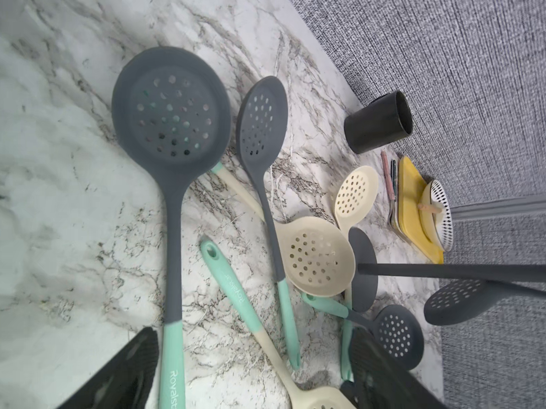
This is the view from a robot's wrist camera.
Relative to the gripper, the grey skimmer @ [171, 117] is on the left.
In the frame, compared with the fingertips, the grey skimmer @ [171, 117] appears higher.
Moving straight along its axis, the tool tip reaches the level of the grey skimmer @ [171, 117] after 0.161 metres.
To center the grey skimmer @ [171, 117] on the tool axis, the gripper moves 0.071 metres left and 0.063 metres up.
